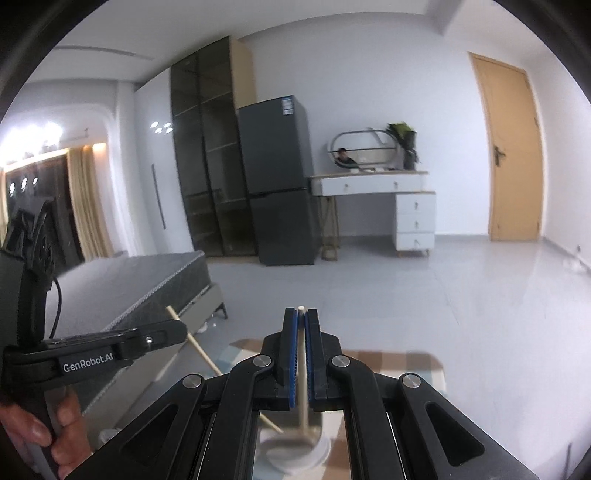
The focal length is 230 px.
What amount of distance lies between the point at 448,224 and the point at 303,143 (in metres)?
1.660

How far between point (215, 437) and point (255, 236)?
77.02 inches

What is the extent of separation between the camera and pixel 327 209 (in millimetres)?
2215

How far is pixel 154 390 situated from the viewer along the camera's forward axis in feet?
2.550

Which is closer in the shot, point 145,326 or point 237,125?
point 145,326

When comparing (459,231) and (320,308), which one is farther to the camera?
(459,231)

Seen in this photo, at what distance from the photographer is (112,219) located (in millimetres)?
2673

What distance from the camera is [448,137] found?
65.35 inches

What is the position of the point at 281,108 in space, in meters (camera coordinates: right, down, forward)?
(-0.156, -1.137, 1.485)

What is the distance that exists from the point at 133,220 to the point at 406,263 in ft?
9.614

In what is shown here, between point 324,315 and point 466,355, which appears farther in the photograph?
point 324,315

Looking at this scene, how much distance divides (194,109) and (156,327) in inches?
92.08

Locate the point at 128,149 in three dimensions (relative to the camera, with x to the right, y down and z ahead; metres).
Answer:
(-2.065, -1.273, 1.906)

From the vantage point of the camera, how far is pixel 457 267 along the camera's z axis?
1.525m

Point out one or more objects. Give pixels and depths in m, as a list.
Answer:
- white utensil holder [296,451]: 0.238 m

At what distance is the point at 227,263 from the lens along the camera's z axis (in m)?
2.223

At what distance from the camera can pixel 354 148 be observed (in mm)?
1928

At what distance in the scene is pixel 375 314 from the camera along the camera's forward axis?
4.007 ft
